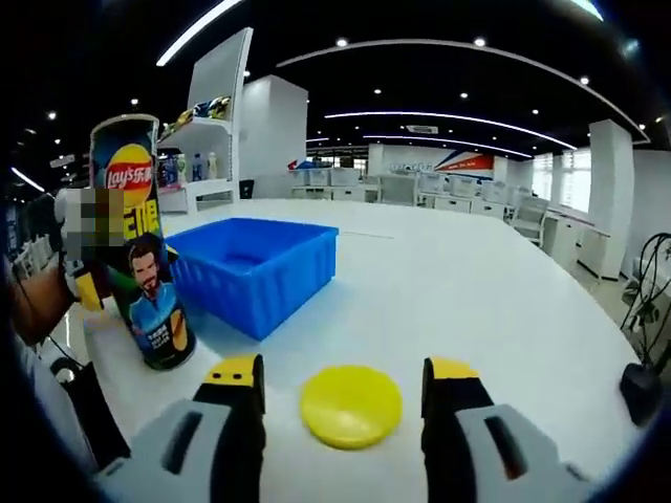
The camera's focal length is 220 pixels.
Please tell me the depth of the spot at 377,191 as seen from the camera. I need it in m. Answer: 2.418 m
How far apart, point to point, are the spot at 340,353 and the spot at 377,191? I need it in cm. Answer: 239.8 cm
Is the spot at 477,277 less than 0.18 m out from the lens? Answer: No
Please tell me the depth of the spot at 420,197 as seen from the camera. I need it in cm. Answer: 225.6 cm
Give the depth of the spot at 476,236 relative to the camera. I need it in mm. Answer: 562 mm
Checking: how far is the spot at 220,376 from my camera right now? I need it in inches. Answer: 2.9 in
